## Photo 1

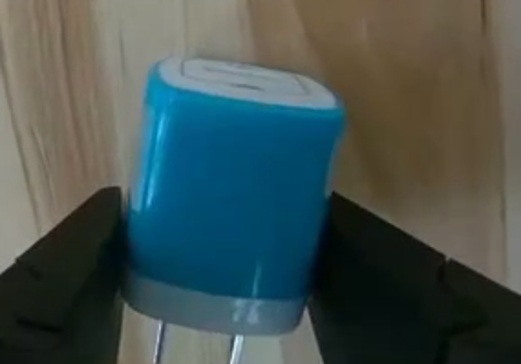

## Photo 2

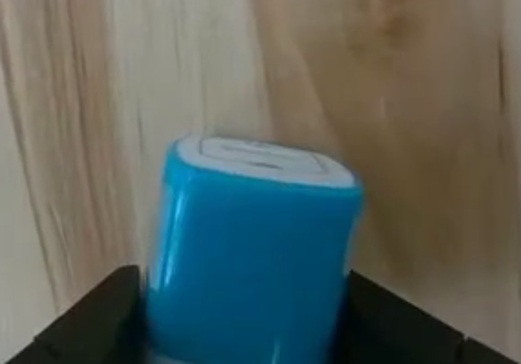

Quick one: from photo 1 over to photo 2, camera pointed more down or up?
up
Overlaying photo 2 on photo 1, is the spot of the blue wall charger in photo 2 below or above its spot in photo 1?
below
